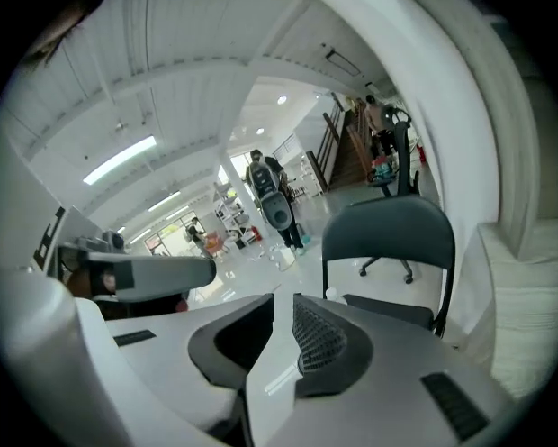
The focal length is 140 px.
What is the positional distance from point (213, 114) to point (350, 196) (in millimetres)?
3103

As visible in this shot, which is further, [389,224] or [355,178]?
[355,178]

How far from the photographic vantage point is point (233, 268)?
9.028 feet

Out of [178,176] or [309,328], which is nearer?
[309,328]

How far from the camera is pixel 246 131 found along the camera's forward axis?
3.426 meters

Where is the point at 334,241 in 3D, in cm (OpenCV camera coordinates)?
(20.7, 6.9, 48.3)

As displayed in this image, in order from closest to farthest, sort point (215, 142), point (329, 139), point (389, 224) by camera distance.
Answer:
point (389, 224) → point (215, 142) → point (329, 139)

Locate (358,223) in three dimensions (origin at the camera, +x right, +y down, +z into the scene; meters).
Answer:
(0.261, -0.002, 0.407)

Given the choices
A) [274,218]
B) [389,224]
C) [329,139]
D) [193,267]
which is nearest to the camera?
[193,267]

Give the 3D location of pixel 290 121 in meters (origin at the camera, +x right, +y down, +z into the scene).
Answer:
(0.343, -3.287, 3.767)

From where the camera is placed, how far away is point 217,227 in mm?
4404

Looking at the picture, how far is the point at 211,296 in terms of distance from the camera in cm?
205.8

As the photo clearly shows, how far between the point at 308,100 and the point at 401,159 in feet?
16.677

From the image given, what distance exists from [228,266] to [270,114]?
4.321m

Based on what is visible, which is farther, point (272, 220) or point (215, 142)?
point (215, 142)

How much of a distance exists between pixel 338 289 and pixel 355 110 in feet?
18.383

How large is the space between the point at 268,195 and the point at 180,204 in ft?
14.258

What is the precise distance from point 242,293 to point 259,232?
2020 mm

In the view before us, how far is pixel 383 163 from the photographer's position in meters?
2.076

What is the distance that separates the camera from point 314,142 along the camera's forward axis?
389.8cm

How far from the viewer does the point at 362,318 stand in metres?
0.059

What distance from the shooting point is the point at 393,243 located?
31.9cm

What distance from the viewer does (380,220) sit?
349 mm
